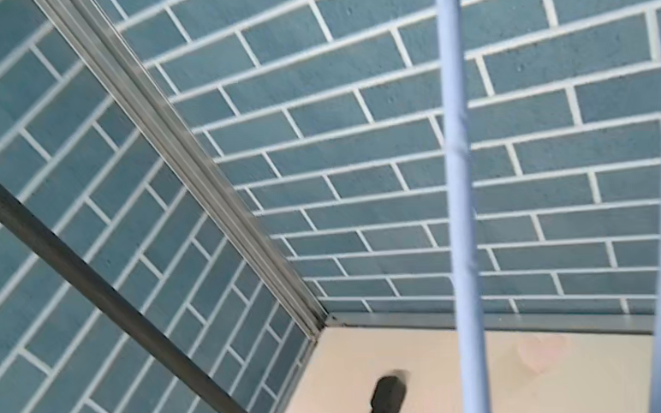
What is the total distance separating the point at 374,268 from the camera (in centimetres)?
73.6

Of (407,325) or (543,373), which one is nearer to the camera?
(543,373)

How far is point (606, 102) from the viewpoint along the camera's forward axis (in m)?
0.473

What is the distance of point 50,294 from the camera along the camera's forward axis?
590 millimetres

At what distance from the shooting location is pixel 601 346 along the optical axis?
0.580m

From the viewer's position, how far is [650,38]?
43.0 centimetres

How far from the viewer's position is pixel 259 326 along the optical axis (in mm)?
809

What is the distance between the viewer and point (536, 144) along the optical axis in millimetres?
528

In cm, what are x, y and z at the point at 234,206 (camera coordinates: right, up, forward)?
(-12.0, -0.7, 75.3)

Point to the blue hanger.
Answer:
(460,227)

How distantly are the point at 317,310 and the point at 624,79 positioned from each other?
50.6 cm

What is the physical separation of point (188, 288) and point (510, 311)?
15.70 inches

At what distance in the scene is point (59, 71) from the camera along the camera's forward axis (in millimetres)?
630

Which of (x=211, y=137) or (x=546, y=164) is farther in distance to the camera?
(x=211, y=137)

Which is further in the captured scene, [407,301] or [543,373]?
[407,301]

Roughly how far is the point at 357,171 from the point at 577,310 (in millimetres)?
288

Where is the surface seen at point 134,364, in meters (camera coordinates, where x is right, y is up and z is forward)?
(-0.221, -0.171, 0.648)

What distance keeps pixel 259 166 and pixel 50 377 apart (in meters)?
0.312
